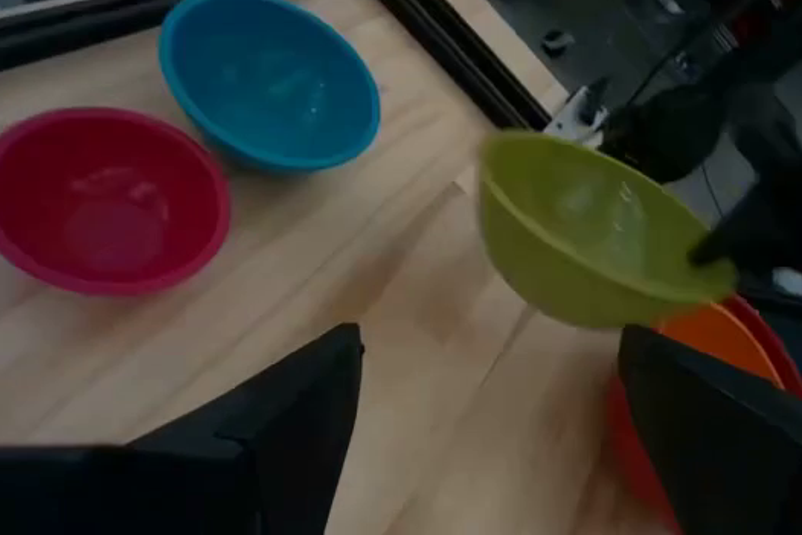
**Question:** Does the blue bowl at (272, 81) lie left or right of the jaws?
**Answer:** Left.

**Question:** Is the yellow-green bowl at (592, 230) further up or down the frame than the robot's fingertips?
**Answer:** Up.

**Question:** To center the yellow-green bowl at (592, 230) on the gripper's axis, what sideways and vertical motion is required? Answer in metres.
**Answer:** 0.09 metres to the right; 0.05 metres down.

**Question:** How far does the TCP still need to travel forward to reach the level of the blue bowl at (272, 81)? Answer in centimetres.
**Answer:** 32 centimetres.

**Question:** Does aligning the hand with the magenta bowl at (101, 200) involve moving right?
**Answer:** No.

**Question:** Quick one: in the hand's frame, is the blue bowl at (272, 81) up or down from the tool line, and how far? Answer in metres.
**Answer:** 0.06 metres up.

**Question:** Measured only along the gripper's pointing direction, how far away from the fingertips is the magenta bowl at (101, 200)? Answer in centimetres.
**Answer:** 20 centimetres.

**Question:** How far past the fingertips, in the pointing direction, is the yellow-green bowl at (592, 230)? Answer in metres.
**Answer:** 0.27 metres.

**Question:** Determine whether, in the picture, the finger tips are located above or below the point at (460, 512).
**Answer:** Above.

